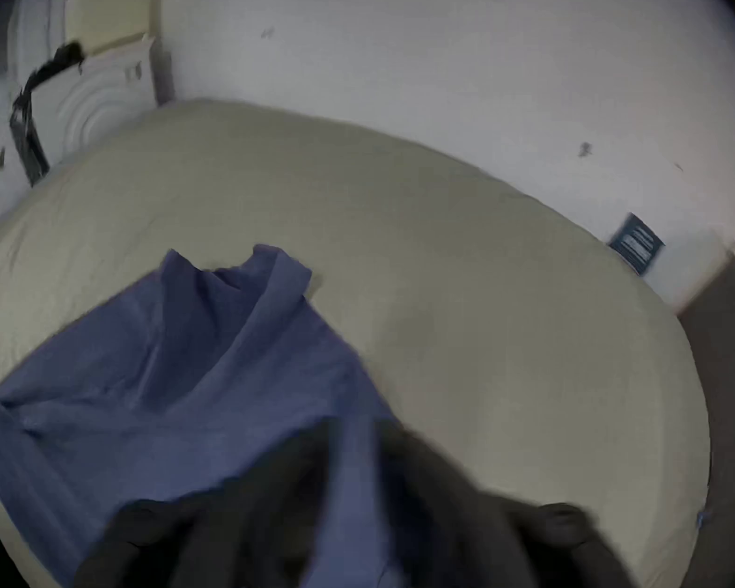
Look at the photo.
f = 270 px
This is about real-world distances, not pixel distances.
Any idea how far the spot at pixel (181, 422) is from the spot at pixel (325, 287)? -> about 18.1 cm
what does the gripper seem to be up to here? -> probably folding or picking up cloth
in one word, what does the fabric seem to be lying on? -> bed
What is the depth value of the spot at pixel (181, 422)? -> about 15.8 cm
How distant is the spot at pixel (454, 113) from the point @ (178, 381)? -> about 76.1 cm
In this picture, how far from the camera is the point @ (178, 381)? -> about 17.3 cm
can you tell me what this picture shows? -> a rumpled blue cloth lies on a pale greenish sheet-covered surface against a white wall, with blurry dark gripper fingers at the bottom.
